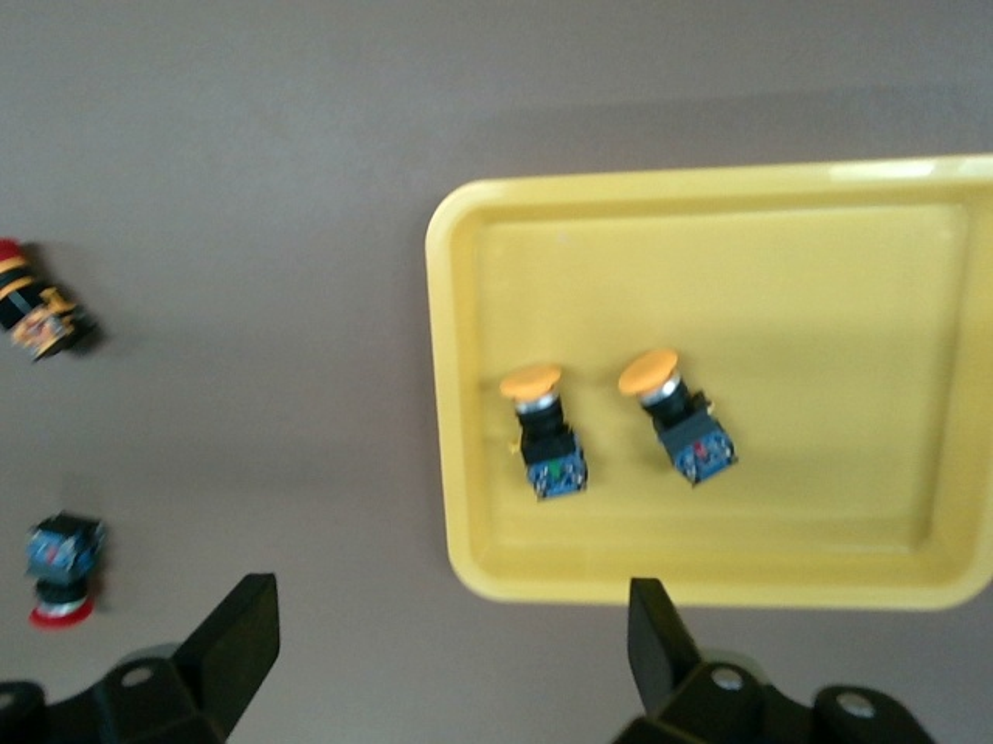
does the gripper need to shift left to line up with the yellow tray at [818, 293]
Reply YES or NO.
NO.
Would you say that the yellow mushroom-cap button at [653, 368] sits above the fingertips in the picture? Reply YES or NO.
YES.
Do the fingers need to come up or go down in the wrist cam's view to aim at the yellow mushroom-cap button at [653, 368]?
Up.
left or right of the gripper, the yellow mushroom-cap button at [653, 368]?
Right.
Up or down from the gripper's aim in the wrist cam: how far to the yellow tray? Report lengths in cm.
Up 8.5 cm.
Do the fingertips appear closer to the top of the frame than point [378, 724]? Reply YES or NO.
YES.
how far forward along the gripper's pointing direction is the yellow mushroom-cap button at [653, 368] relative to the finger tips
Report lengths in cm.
19.1 cm.
